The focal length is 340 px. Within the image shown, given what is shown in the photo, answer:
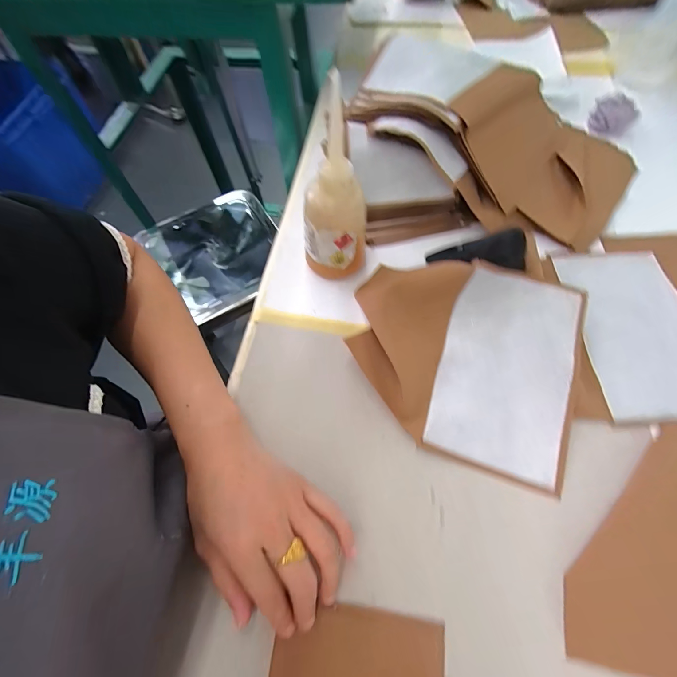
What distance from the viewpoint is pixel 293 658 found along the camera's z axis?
0.228 meters

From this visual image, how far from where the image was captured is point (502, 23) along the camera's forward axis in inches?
23.09

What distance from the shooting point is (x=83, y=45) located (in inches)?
62.72

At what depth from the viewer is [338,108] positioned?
0.256 meters

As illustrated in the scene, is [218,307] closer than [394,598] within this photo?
No

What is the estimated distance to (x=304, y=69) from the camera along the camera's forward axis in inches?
32.11

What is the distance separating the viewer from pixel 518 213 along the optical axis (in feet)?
1.252

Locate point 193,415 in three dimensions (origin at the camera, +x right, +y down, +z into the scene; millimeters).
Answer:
(-111, 59, 263)

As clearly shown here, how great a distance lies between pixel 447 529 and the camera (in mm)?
269

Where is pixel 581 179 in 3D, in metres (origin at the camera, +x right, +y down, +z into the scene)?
(0.295, -0.192, 0.415)

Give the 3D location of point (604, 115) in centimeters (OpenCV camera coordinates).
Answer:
(34.9, -29.4, 45.0)

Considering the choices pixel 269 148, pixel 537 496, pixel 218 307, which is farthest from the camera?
pixel 269 148

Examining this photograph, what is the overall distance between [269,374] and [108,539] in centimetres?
16.5

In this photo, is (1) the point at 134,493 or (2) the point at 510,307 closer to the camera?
(1) the point at 134,493

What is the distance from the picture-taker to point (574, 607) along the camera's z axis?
0.797 ft

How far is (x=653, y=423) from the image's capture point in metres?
0.296

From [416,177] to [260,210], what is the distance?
47.9 centimetres

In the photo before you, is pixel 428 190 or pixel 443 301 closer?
pixel 443 301

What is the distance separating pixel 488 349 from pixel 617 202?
0.277 metres

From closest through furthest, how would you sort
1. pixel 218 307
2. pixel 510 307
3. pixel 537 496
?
1. pixel 537 496
2. pixel 510 307
3. pixel 218 307

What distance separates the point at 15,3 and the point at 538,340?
2.656 feet

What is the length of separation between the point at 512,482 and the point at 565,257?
0.253 m

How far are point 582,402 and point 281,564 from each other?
27.6 centimetres
